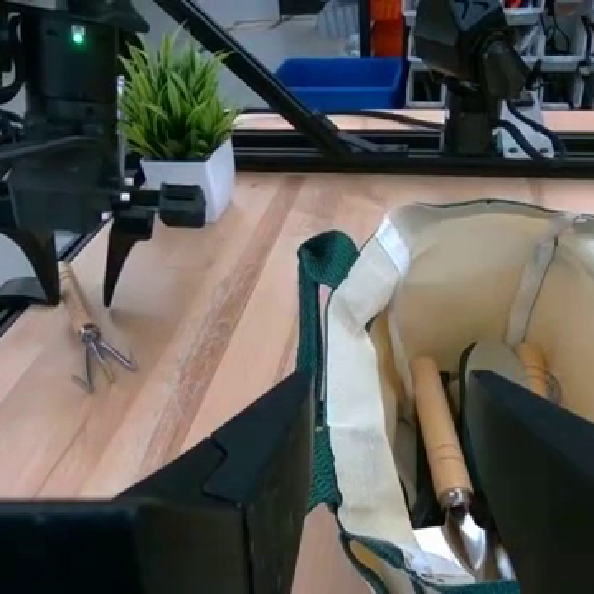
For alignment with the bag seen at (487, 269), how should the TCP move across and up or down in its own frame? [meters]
right: 0.066; down: 0.025

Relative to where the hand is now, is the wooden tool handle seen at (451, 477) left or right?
right

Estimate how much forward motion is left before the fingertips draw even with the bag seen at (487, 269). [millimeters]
165

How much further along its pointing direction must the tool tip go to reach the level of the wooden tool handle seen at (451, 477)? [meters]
0.108

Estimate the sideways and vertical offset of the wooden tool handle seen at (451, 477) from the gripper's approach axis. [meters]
right: 0.042; down: 0.108

